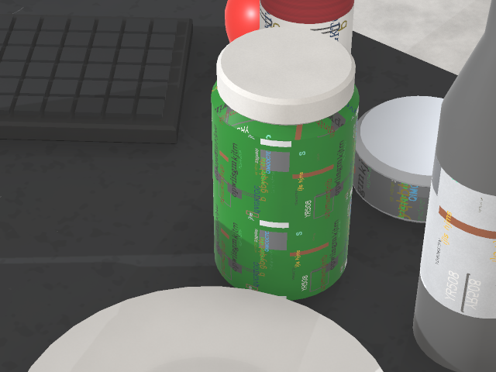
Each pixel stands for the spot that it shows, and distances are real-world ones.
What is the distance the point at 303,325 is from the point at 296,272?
2.9cm

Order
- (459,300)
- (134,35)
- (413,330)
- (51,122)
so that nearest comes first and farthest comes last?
(459,300), (413,330), (51,122), (134,35)

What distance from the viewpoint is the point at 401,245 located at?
662 mm

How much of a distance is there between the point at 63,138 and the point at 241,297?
18.6cm

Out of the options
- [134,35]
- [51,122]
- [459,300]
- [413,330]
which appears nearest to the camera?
[459,300]

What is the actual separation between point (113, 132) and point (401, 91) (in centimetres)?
19.3

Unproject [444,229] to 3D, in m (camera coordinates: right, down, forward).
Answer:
(0.090, 0.020, 0.544)

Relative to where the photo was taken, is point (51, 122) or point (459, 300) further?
point (51, 122)

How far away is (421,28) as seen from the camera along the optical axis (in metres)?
2.00

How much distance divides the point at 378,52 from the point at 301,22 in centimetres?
16.8

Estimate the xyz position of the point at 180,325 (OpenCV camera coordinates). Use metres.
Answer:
(-0.034, 0.070, 0.599)

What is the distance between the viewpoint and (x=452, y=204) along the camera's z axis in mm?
532

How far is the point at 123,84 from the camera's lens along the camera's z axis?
75.3 centimetres

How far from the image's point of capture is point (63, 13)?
2.800ft

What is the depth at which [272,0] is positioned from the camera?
660 millimetres

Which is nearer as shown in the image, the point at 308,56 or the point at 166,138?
the point at 308,56

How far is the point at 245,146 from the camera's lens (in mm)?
562

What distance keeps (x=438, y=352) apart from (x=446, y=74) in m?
0.26

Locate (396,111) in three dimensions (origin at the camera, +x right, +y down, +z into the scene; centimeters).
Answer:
(8.8, -4.4, 70.1)

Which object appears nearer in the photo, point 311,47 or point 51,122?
point 311,47

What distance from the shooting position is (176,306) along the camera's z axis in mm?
606

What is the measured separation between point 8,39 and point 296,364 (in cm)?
34.3

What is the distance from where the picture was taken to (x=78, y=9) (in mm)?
858
